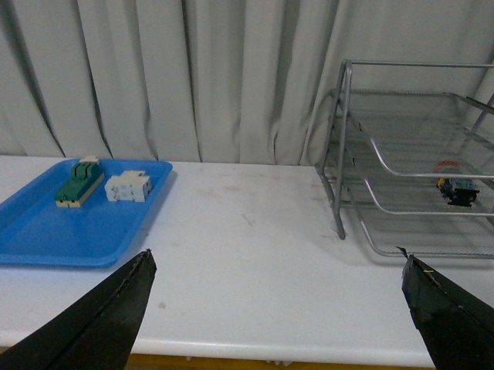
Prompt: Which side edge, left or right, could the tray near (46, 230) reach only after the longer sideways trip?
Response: Right

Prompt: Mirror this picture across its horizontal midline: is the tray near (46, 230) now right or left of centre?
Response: Left

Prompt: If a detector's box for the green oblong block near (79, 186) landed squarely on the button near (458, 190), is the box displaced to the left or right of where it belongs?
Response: Right

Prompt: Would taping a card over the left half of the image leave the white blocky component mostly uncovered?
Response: No

